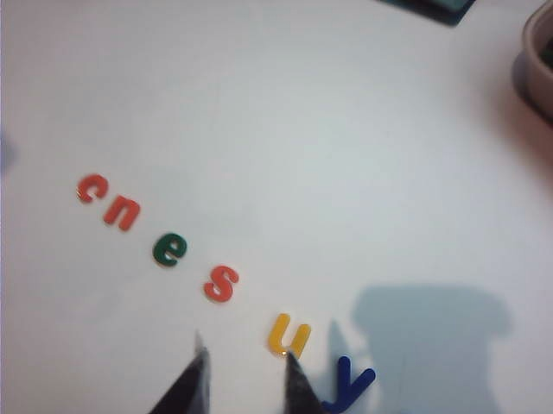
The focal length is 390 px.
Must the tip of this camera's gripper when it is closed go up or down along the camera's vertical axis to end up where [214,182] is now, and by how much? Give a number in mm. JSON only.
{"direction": "up", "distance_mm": 55}

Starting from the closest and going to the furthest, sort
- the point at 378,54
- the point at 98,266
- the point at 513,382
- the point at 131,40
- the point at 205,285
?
the point at 513,382
the point at 205,285
the point at 98,266
the point at 378,54
the point at 131,40

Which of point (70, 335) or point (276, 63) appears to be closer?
point (70, 335)

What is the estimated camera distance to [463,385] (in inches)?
8.80

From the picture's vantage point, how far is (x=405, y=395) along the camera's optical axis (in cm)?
22.7

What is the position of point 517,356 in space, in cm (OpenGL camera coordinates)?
(13.4, -8.6, -22.4)

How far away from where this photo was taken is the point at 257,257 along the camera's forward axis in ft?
0.90

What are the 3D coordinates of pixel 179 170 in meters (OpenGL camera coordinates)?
(-0.082, 0.028, -0.314)

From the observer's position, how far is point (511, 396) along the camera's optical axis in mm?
217

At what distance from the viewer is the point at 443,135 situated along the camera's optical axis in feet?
0.94

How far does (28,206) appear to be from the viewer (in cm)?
32.6

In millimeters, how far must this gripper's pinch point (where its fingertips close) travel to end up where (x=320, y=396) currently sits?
161

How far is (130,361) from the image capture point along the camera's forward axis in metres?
0.26

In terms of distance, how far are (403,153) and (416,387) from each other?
155 mm

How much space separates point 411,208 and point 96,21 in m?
0.36

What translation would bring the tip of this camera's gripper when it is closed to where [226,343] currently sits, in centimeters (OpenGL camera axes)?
(-2.7, -5.3, -16.0)

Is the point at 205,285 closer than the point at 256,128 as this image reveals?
Yes

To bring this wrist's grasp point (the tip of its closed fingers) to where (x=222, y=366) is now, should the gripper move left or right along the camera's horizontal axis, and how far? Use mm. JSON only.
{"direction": "left", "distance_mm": 29}

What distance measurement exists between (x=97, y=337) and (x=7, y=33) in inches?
14.09

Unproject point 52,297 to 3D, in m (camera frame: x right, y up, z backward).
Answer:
(-0.168, -0.068, -0.290)

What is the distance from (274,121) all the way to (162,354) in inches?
7.47

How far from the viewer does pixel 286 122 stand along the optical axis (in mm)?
313

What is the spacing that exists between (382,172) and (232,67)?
0.540 feet

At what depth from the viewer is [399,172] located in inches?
11.04

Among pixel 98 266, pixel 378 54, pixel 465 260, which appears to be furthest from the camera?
pixel 378 54

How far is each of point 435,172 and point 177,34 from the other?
0.27 m

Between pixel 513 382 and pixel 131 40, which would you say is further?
pixel 131 40
